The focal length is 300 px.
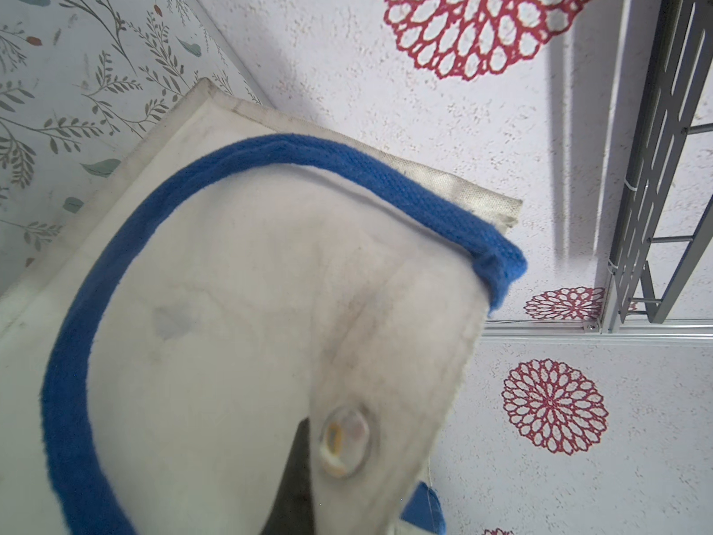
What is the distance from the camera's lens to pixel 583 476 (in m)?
0.732

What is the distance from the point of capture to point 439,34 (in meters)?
0.340

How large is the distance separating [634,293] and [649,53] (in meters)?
0.445

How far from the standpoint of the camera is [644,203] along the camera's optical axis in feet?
1.429

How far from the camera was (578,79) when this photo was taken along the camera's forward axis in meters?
0.368

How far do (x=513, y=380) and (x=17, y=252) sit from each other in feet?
3.285

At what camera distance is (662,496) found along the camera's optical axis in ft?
2.216

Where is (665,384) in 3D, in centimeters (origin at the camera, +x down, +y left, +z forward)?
(24.3, -68.1, 74.7)

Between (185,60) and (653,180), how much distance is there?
55.3 cm

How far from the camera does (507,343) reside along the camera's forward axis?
925mm

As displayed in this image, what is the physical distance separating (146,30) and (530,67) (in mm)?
404

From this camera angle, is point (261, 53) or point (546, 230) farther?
point (546, 230)

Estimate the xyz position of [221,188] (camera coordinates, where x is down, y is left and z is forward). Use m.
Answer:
(-0.039, 0.072, 0.151)

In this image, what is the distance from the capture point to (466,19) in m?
0.329

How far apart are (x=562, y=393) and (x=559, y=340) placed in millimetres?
129

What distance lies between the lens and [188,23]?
28.9cm

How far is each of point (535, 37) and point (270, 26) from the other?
0.295m

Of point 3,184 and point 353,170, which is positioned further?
point 3,184

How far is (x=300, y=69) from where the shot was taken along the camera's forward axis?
381 mm

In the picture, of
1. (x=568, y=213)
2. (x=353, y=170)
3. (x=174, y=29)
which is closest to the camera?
(x=353, y=170)

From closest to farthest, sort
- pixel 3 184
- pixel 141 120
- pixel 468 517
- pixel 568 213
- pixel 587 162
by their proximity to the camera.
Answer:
pixel 3 184
pixel 141 120
pixel 587 162
pixel 568 213
pixel 468 517

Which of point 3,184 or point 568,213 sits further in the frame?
point 568,213

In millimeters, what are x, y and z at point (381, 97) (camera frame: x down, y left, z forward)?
(-212, -30, 402)
